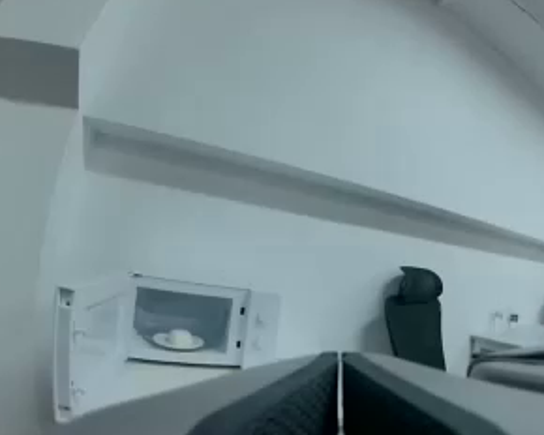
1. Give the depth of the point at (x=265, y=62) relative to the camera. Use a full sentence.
The z-distance from the camera to the point at (x=265, y=62) is 1105 millimeters.
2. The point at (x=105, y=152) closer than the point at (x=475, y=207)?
yes
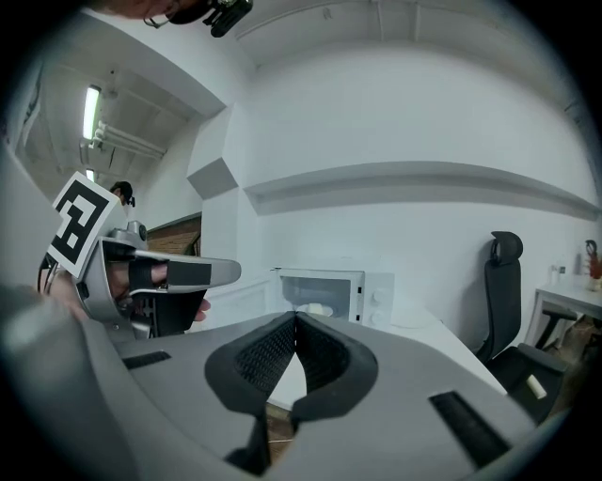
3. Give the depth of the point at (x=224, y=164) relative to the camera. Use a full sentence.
The z-distance from the camera to the point at (x=224, y=164) is 712 millimeters.
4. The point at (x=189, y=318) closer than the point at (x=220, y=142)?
yes
